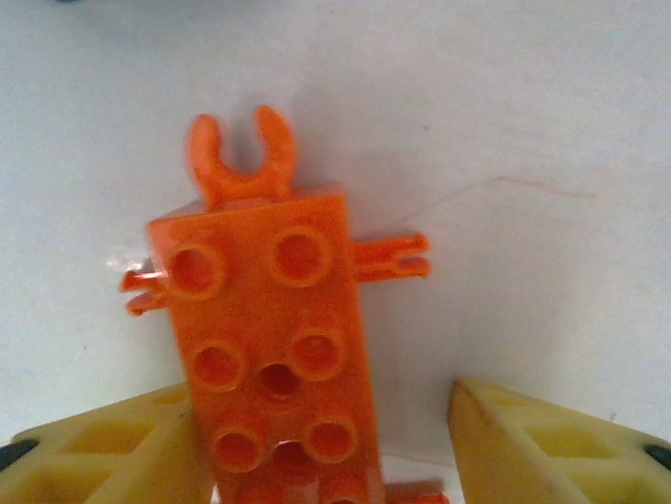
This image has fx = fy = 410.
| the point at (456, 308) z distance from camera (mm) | 86 |
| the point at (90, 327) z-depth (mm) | 89 |
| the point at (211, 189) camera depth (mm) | 66 |
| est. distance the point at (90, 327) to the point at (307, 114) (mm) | 65 |
